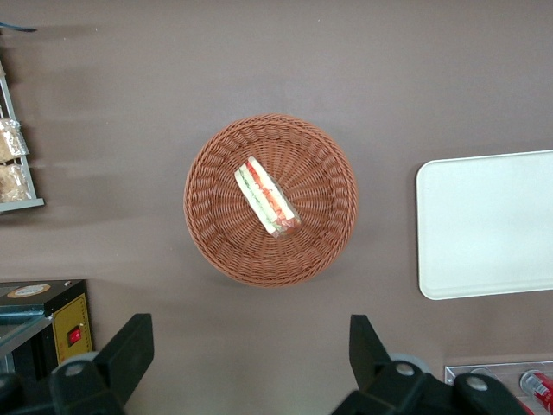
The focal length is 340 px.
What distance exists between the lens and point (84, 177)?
0.614m

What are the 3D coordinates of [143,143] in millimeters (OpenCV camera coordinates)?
(-247, -124, 606)

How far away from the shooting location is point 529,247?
0.633 m

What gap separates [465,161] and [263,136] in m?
0.373

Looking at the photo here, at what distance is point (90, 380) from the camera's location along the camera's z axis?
100 mm

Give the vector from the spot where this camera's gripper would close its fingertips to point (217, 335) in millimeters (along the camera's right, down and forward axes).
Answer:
(-109, 191, 494)

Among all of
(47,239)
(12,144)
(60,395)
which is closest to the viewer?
(60,395)

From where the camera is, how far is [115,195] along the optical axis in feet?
2.030

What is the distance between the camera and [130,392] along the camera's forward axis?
0.415 feet

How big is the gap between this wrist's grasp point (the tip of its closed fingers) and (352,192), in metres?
0.429

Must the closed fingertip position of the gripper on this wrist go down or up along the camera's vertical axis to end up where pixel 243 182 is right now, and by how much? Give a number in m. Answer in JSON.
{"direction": "up", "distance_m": 0.101}

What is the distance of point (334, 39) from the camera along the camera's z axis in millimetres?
583

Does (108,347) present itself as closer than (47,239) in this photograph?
Yes

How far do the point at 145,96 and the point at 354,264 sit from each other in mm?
492

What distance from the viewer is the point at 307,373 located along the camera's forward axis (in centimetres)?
66.9

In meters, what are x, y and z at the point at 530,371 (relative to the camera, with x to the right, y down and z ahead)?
(0.495, 0.314, 0.659)

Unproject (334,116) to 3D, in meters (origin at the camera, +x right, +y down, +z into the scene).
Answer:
(0.100, -0.172, 0.601)

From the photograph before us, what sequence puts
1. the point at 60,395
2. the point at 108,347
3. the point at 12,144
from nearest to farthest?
the point at 60,395 < the point at 108,347 < the point at 12,144

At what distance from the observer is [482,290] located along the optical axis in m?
0.644

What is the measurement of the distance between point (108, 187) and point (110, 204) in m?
0.032

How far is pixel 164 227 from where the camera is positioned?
0.627 m

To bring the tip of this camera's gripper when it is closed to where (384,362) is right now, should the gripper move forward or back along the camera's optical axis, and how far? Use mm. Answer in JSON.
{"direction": "back", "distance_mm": 52}

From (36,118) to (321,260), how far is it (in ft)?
1.875

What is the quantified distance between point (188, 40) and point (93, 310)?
1.761 ft

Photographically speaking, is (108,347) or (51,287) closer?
(108,347)

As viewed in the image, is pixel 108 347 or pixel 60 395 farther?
pixel 108 347

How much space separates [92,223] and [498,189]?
0.761m
